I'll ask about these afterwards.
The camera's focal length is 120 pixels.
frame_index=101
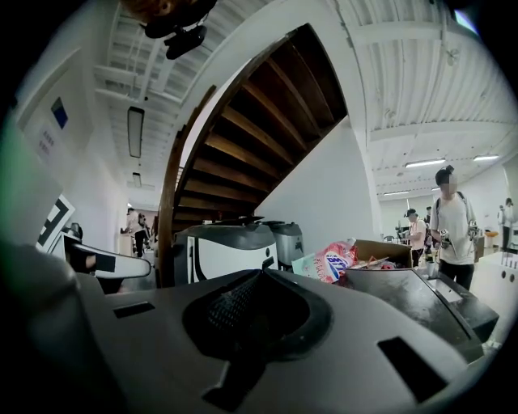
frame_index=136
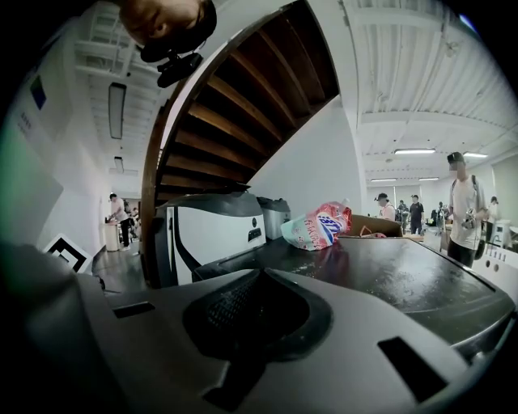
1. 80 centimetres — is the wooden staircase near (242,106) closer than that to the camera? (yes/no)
No
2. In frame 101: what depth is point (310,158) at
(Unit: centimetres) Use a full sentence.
Measured from the camera, point (310,158) is 169.7 centimetres away.
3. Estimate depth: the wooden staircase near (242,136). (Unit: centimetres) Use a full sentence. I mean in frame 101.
Along the camera's viewing axis, the wooden staircase near (242,136) is 119.2 centimetres out.
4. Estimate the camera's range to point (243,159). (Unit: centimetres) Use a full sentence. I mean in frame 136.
From where the picture was taken, point (243,159) is about 168.6 centimetres away.
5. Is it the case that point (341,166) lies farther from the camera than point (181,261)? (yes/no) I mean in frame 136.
Yes
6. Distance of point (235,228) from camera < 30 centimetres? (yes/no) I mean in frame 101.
No
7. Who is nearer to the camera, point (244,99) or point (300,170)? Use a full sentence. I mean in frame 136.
Of point (244,99) and point (300,170), the one in front from the camera's view is point (244,99).
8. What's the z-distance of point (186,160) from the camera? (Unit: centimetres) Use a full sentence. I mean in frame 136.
The distance from the camera to point (186,160) is 125.3 centimetres.
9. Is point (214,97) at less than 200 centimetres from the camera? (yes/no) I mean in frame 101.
Yes
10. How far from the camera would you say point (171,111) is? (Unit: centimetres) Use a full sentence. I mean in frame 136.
In camera coordinates, point (171,111) has a depth of 100.2 centimetres.
